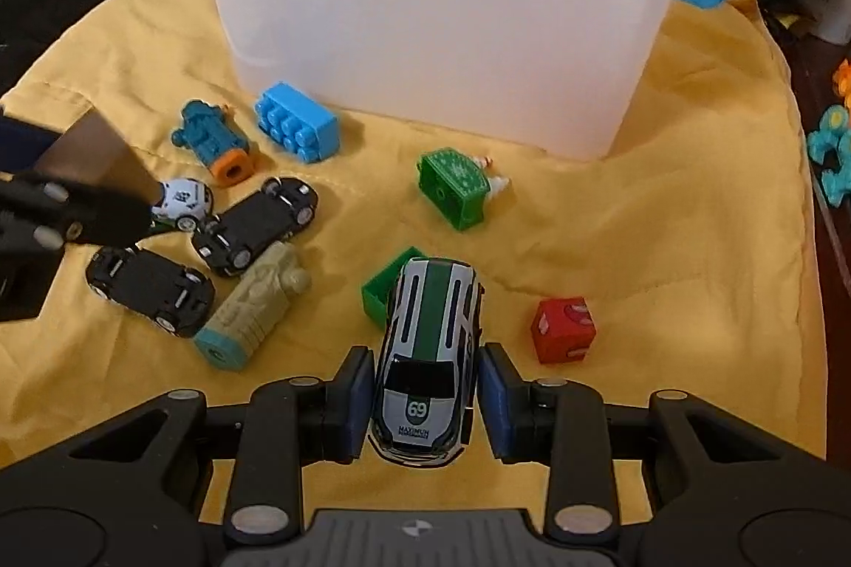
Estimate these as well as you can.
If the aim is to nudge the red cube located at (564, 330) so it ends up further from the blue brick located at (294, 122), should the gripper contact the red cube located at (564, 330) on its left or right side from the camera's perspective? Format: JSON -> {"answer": "left"}
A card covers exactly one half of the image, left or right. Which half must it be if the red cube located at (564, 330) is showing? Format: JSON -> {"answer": "left"}
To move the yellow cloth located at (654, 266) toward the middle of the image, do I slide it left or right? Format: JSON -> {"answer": "left"}
